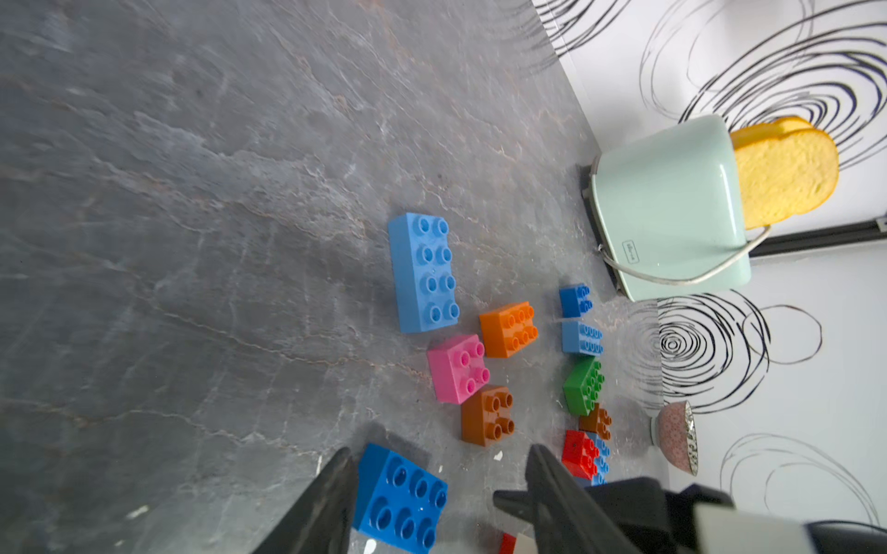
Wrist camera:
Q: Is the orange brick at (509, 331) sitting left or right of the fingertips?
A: Right
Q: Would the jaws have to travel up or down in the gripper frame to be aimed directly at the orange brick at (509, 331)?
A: Down
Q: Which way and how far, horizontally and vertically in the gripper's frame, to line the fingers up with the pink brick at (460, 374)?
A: 1.2 centimetres right / 4.5 centimetres down
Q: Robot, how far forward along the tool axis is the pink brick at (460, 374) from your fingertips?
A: Roughly 8.2 centimetres
